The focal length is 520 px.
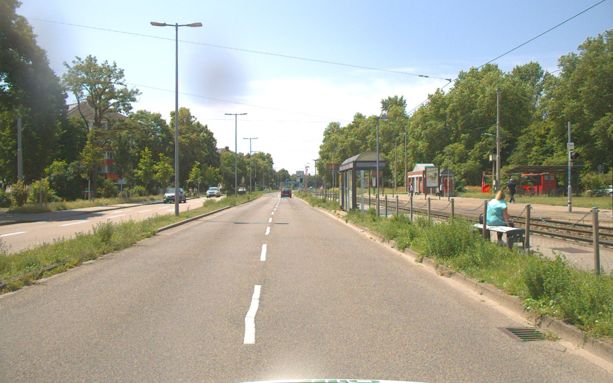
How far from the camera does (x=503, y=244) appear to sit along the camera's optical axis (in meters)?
10.4

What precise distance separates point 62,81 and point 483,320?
5588 centimetres

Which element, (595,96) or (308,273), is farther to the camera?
(595,96)

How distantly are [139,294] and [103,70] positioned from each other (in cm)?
5246

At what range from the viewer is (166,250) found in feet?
40.0

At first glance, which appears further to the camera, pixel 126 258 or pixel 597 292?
pixel 126 258

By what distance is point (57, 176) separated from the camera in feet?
155

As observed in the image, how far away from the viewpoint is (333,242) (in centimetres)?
1447

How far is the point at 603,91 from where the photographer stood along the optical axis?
77309 mm

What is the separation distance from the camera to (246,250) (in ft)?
40.4

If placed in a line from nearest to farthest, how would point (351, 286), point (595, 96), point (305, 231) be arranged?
point (351, 286), point (305, 231), point (595, 96)

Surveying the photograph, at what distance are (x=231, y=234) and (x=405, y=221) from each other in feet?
17.9

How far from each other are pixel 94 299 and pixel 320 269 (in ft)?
13.5

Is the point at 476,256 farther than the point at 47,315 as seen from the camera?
Yes

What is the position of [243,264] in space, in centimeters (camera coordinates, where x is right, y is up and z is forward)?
(-136, -144, 1028)

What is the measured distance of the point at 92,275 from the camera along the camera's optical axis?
891 centimetres

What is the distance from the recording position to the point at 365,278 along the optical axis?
28.9 feet

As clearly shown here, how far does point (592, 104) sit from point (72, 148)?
6824cm

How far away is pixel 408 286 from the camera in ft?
27.1

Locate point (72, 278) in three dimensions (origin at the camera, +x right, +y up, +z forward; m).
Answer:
(-3.94, -1.42, 8.52)

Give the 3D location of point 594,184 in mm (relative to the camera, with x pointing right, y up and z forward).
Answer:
(24145, 310, 43926)

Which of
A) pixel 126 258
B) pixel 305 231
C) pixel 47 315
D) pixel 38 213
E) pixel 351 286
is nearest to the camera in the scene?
pixel 47 315

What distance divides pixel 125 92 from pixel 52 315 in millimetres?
54797
